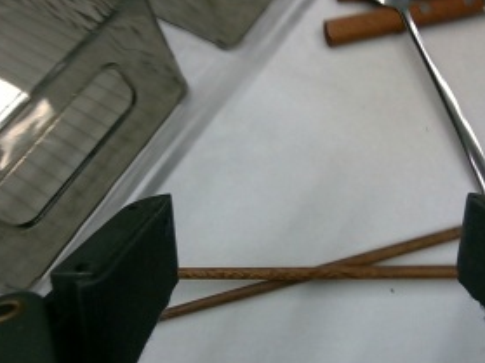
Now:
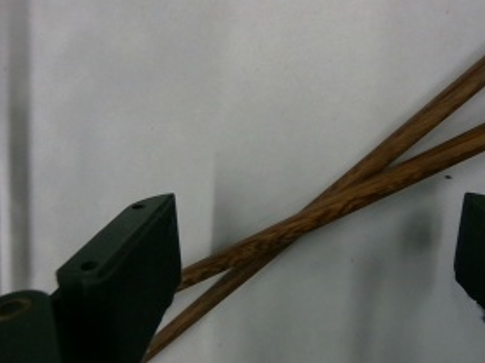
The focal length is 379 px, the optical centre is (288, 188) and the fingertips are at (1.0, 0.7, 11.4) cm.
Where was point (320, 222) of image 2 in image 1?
[312, 275]
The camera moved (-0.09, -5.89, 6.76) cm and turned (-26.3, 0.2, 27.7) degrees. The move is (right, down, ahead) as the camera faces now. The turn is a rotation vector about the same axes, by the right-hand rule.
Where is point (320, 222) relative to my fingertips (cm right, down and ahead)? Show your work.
In image 1: (312, 275)
Lens distortion: small
Corrected for the turn = (312, 275) rotated by (26.3, -0.2, -27.7) degrees = (307, 83)
Parallax in y = 83 - 222 = -139 px
Pixels from centre = 83 - 188 = -105 px
Depth = (focal length · move down - pixels from centre · move ahead) / parallax = (379 · (-5.89) - (-105) · 6.76) / (-139) = (-2232.31 - (-709.8)) / (-139) = -1522.51 / (-139) = 11.0 cm
Right of the camera = (x - centre x) · depth / focal length = (320 - 288) · 11.0 / 379 = 0.9 cm
Down from the camera = (y - centre y) · depth / focal length = (222 - 188) · 11.0 / 379 = 1.0 cm
From the fingertips = (right, down, depth) - fingertips = (0.9, 1.0, 11.0) - (1.0, 0.7, 11.4) = (-0.1, 0.3, -0.4) cm
Is that point where the fingertips would close? yes
